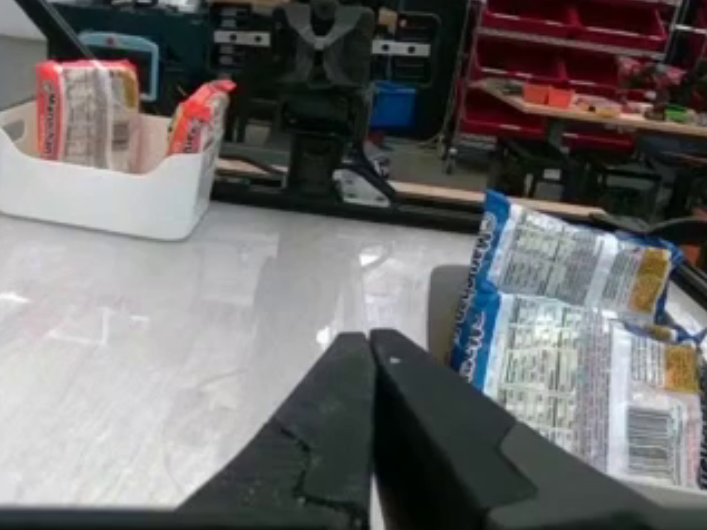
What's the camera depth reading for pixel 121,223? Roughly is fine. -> 603 mm
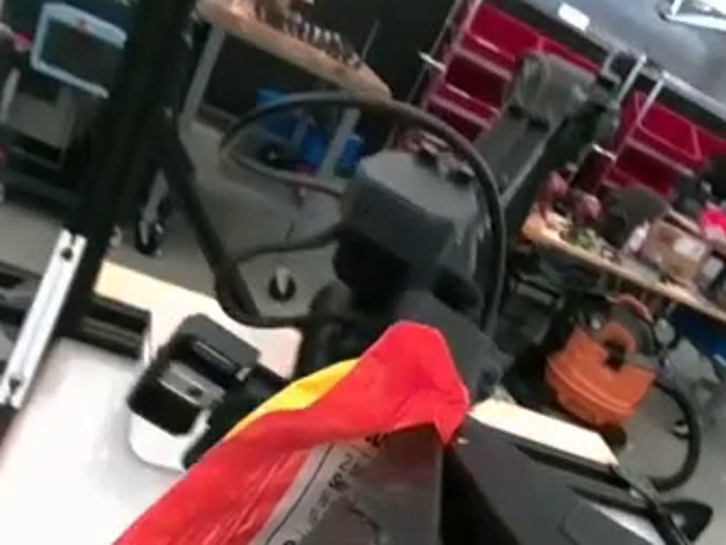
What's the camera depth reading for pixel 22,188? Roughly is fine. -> 2681 mm
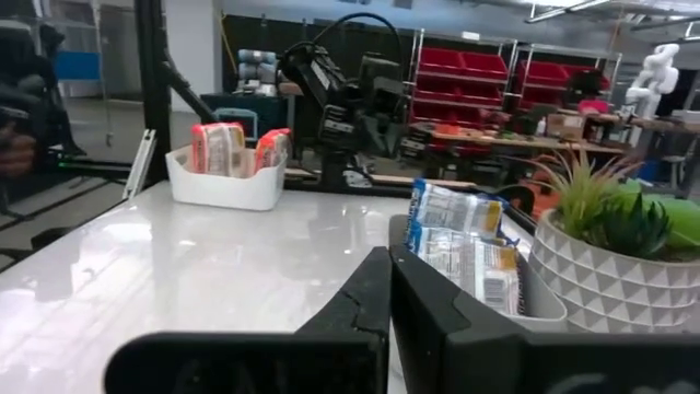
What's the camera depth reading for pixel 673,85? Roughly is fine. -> 2726 mm
